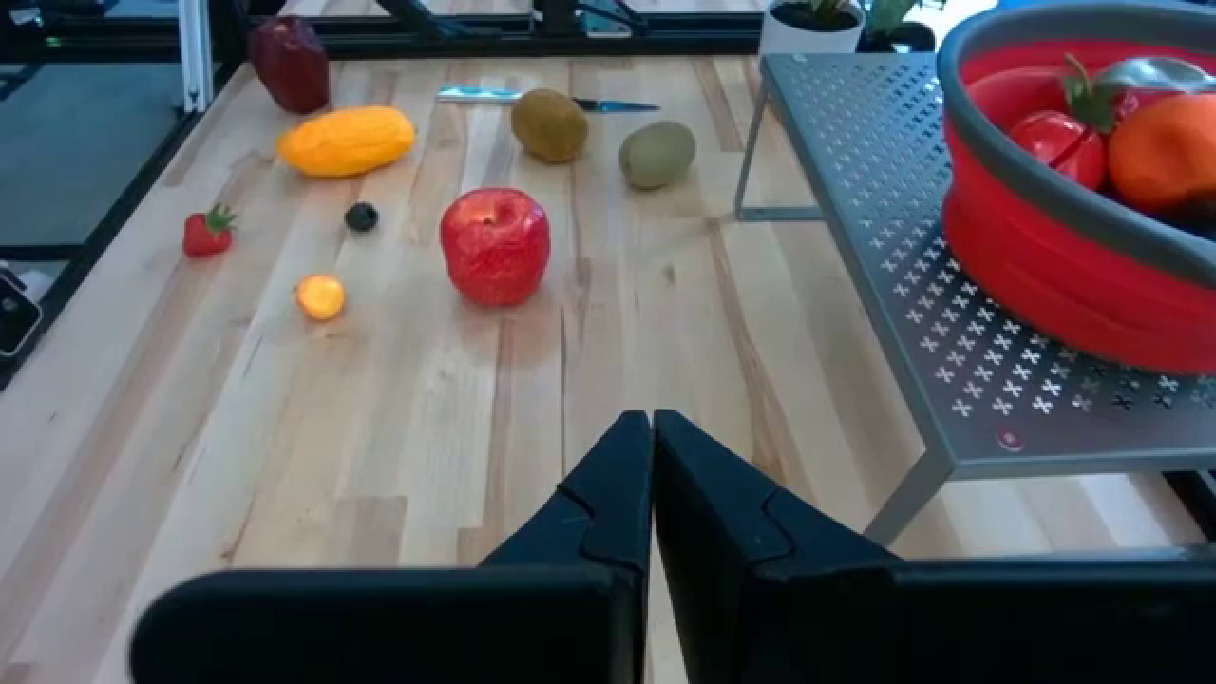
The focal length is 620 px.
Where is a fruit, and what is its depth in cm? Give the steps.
Location: (356, 139)
Edge pixels: (288, 162), (408, 122)
Span in the image = √((408 − 288)² + (162 − 122)²) = 126 px
True span ≈ 10.8 cm
Depth = focal length × true span / span in the image = 620 × 10.8 / 126 = 53.1 cm
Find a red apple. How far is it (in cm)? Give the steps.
Location: (496, 221)
Edge pixels: (495, 189), (495, 304)
Span in the image = 304 − 189 = 115 px
True span ≈ 7.8 cm
Depth = focal length × true span / span in the image = 620 × 7.8 / 115 = 42.1 cm
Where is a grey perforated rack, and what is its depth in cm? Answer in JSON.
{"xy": [1028, 409], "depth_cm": 23.2}
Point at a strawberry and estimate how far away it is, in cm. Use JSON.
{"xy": [209, 227], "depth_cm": 47.7}
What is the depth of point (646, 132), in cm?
52.4
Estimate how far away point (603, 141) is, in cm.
59.2
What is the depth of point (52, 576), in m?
0.318
